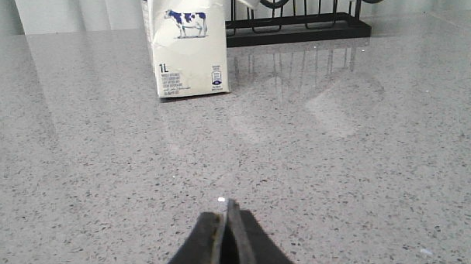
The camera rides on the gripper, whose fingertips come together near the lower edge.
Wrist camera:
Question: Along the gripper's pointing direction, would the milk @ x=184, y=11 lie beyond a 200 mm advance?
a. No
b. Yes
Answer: b.

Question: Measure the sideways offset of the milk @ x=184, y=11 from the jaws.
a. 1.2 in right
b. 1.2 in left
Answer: b.

